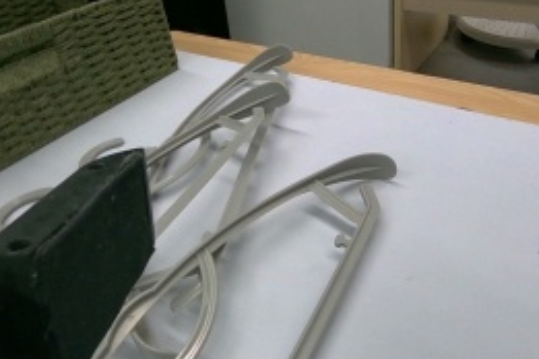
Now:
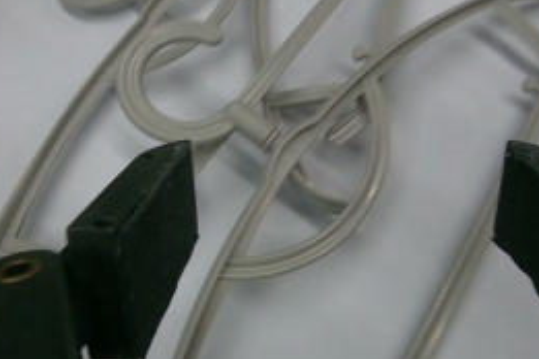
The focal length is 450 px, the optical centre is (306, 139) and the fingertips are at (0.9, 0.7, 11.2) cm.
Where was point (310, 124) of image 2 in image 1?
[150, 292]
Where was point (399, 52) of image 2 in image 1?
[234, 229]
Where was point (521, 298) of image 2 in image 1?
out of view
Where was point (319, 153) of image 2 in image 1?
[168, 321]
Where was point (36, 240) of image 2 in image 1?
out of view
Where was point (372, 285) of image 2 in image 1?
out of view
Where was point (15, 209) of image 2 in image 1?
out of view
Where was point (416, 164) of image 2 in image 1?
[250, 319]
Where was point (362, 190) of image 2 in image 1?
[190, 343]
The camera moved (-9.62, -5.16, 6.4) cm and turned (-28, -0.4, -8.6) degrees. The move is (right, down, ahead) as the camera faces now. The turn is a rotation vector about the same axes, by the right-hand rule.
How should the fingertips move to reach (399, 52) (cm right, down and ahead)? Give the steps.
Match in image 1: (234, 229)
Lens distortion: small
Corrected for the turn = (234, 229) rotated by (28, 0.4, 8.6) degrees = (239, -7)
Parallax in x = 239 - 399 = -160 px
Pixels from centre = 239 - 306 = -67 px
Depth = (focal length * move right - pixels from centre * move ahead) / parallax = (450 * (-9.62) - (-67) * 6.4) / (-160) = (-4329 - (-428.8)) / (-160) = -3900.2 / (-160) = 24.4 cm
Right of the camera = (x - centre x) * depth / focal length = (399 - 306) * 24.4 / 450 = 5.0 cm
Down from the camera = (y - centre y) * depth / focal length = (52 - 139) * 24.4 / 450 = -4.7 cm
From the fingertips = (right, down, depth) - fingertips = (5.0, -4.7, 24.4) - (0.9, 0.7, 11.2) = (4.1, -5.4, 13.2) cm
Would the fingertips close on that exact spot? no
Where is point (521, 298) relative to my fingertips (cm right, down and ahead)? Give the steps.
Match in image 1: out of view, so can't triangulate
Depth: about 20.6 cm
Right of the camera = (x - centre x) * depth / focal length = (521 - 306) * 20.6 / 450 = 9.8 cm
Down from the camera = (y - centre y) * depth / focal length = (298 - 139) * 20.6 / 450 = 7.3 cm
From the fingertips = (right, down, depth) - fingertips = (9.8, 7.3, 20.6) - (0.9, 0.7, 11.2) = (8.9, 6.6, 9.4) cm
Would the fingertips close on that exact spot? no
